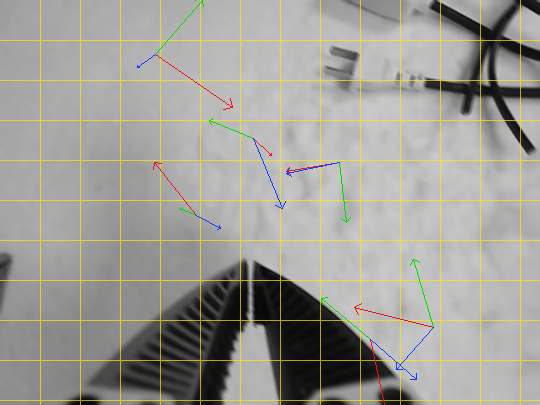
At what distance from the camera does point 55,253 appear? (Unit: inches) 8.2
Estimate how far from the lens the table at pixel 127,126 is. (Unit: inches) 8.9
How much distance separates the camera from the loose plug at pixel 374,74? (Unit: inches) 7.7
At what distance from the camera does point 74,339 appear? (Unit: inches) 7.5
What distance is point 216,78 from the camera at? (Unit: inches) 8.9
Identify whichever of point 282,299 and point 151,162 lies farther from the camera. point 151,162
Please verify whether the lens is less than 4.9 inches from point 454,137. no
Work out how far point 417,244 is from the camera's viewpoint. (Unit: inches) 7.0
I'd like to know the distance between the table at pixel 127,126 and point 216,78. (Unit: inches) 2.4
